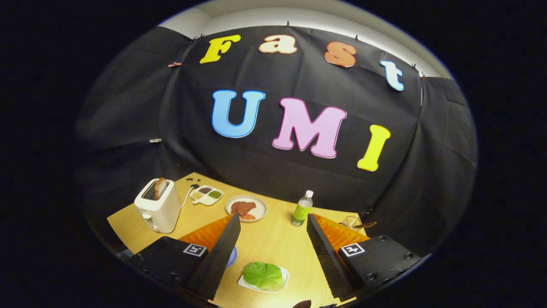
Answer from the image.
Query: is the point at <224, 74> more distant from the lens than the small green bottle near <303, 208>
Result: Yes
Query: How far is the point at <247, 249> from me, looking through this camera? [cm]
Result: I'd say 38.8 cm.
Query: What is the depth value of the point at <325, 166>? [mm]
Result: I'd say 734 mm.
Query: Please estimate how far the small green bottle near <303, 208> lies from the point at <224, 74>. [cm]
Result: Around 94.9 cm.
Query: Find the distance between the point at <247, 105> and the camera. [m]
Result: Its depth is about 0.701 m.
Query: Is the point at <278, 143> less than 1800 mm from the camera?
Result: Yes
